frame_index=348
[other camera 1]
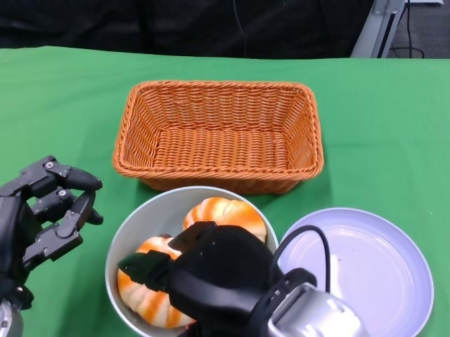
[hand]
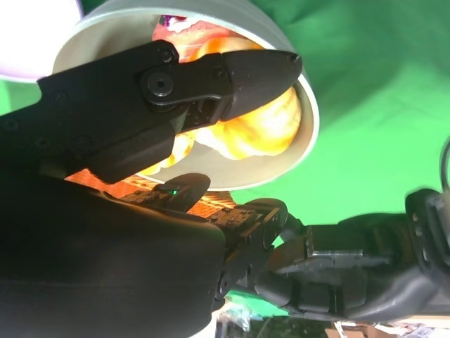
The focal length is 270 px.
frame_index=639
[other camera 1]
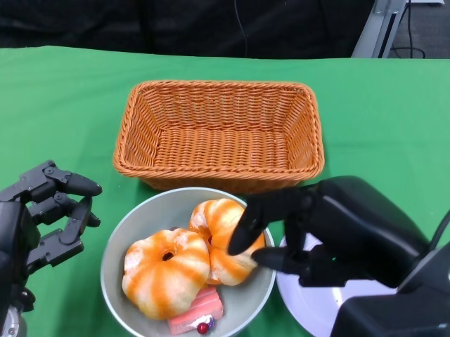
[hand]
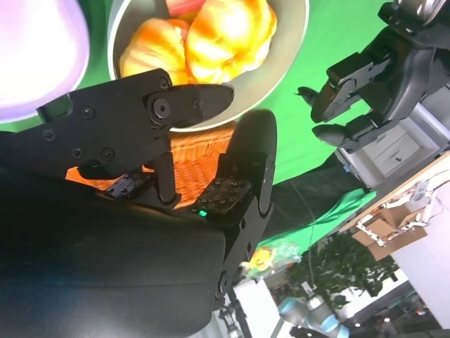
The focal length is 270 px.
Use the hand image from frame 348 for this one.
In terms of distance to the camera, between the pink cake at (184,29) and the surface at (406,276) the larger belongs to the pink cake at (184,29).
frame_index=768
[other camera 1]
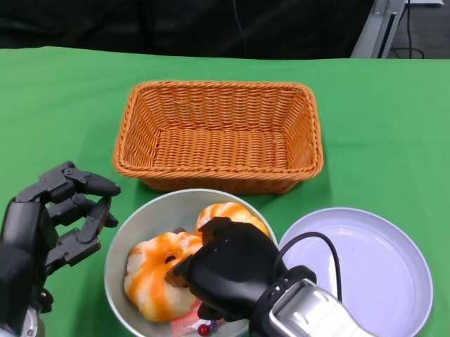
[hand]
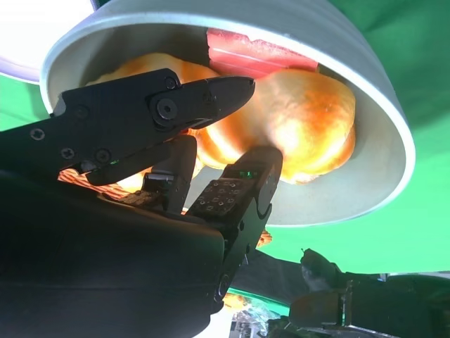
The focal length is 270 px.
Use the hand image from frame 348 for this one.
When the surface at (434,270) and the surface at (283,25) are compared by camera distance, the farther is the surface at (283,25).
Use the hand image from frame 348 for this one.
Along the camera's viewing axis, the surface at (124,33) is 21.1 cm out.
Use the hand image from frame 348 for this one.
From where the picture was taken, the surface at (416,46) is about 23.4 cm away.
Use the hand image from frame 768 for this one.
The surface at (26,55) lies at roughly 23.0 cm from the camera.
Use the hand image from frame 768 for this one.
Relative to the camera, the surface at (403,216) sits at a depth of 37.0 cm.
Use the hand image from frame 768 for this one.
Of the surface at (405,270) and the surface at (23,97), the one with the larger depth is the surface at (405,270).
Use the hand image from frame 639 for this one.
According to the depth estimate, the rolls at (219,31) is 25.9 cm from the camera.
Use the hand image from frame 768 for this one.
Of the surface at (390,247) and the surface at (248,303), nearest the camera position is the surface at (390,247).
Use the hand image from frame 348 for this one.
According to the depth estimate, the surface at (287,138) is 22.7 cm from the camera.
